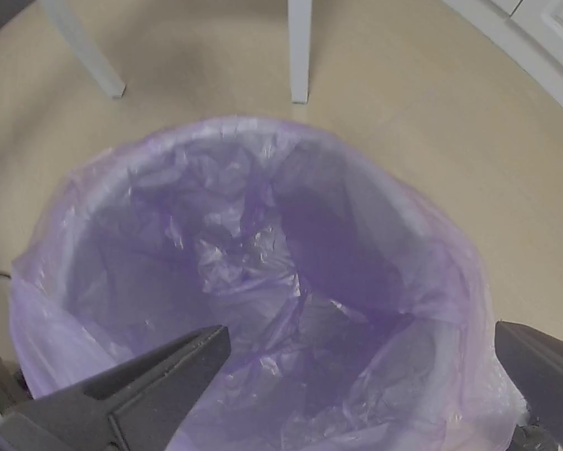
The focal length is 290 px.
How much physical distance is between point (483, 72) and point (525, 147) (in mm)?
184

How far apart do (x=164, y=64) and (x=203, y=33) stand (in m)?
0.100

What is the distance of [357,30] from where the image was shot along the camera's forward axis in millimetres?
472

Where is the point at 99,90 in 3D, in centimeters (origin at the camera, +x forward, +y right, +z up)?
(48.2, -35.7, 23.4)

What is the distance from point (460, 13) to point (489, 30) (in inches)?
3.33

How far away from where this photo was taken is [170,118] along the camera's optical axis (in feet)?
1.497

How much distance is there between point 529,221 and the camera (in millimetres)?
362

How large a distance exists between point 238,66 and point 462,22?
0.513 metres

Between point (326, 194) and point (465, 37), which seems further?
point (465, 37)

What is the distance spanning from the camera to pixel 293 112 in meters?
0.438

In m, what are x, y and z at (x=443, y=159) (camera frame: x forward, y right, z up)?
(0.401, 0.255, 0.103)

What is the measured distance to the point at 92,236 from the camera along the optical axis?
17.3 cm

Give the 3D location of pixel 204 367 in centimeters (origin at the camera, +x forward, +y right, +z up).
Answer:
(8.3, -2.4, -4.2)

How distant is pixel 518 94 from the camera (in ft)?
1.358

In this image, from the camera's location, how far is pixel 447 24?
0.465 metres

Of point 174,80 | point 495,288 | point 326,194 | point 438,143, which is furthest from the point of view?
point 174,80

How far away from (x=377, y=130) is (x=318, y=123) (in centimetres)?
9.5

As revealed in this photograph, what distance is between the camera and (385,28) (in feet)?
1.542

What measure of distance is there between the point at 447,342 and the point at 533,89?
62.9 cm

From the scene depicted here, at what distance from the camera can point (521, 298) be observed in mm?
340

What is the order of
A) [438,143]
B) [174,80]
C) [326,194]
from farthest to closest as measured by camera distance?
1. [174,80]
2. [438,143]
3. [326,194]

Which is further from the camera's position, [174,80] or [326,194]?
[174,80]

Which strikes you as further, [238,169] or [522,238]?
[522,238]
